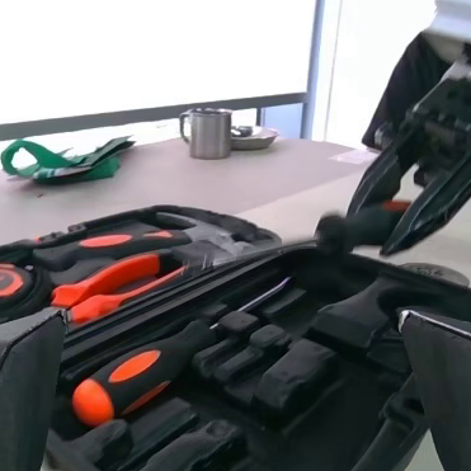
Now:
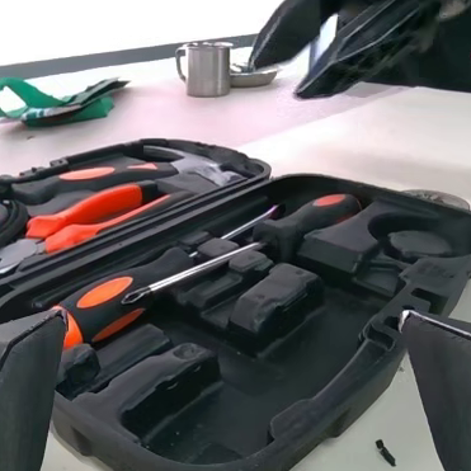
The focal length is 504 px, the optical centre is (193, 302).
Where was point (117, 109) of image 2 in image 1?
[123, 169]
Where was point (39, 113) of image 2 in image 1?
[51, 173]
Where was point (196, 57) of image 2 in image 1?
[199, 123]
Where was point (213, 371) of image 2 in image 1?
[242, 448]
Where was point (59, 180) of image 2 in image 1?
[78, 247]
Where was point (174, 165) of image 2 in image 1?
[187, 233]
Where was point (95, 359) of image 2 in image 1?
[129, 435]
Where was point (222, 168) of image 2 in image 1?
[234, 237]
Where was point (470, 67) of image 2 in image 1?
hidden
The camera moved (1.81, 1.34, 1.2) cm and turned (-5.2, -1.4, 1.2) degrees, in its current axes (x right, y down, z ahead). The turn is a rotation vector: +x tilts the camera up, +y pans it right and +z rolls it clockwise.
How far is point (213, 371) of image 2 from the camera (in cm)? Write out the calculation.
Same point in image 1: (242, 448)
Lens distortion: small
With the camera's turn undone = (242, 448) rotated by (5.2, 1.4, -1.2) degrees = (256, 399)
Shift in x = 256 - 213 = 43 px
Pixels from centre = 256 - 193 = 63 px
Depth = (focal length · move right - pixels from centre · move ahead) / shift = (504 · 1.81 - 63 · 1.2) / 43 = (912.24 - 75.6) / 43 = 836.64 / 43 = 19.5 cm
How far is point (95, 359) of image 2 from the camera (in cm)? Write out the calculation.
Same point in image 1: (129, 435)
Lens distortion: small
With the camera's turn undone = (129, 435) rotated by (5.2, 1.4, -1.2) degrees = (145, 388)
Shift in x = 145 - 95 = 50 px
Pixels from centre = 145 - 193 = -48 px
Depth = (focal length · move right - pixels from centre · move ahead) / shift = (504 · 1.81 - (-48) · 1.2) / 50 = (912.24 - (-57.6)) / 50 = 969.84 / 50 = 19.4 cm
